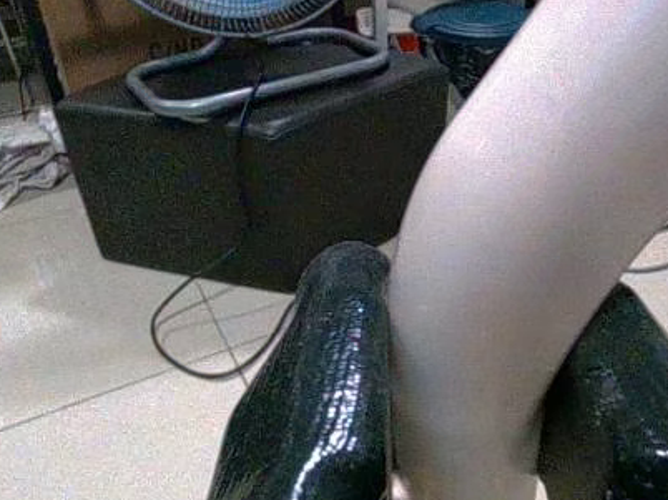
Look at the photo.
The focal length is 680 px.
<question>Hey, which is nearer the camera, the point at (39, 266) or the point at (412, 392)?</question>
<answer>The point at (412, 392).</answer>
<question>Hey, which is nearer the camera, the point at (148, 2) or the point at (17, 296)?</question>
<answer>The point at (148, 2).</answer>
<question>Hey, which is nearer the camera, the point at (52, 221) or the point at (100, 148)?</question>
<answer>The point at (100, 148).</answer>
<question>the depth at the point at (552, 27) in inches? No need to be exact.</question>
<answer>2 inches.</answer>
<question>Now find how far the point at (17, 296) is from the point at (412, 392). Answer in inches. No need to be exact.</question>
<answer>44 inches.</answer>
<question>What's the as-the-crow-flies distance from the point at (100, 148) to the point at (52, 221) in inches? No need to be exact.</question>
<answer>12 inches.</answer>
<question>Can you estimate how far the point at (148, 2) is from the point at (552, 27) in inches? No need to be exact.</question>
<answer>35 inches.</answer>
